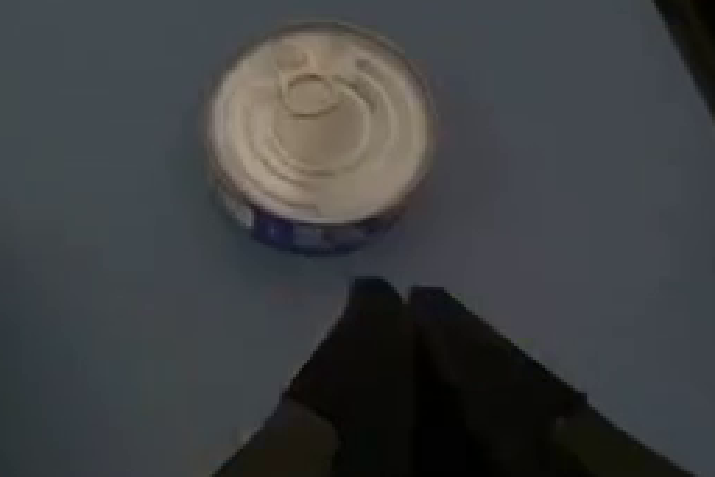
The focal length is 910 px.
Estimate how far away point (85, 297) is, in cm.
32.6
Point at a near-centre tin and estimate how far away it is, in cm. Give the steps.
Position in the image: (319, 135)
Opposite edges: (302, 25), (339, 248)
Apparent size = sqrt((339 - 302)^2 + (248 - 25)^2) = 226 px
Physical size: about 8.9 cm
Distance = focal length * physical size / apparent size = 910 * 8.9 / 226 = 35.8 cm
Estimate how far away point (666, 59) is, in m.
0.399
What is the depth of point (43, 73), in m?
0.366
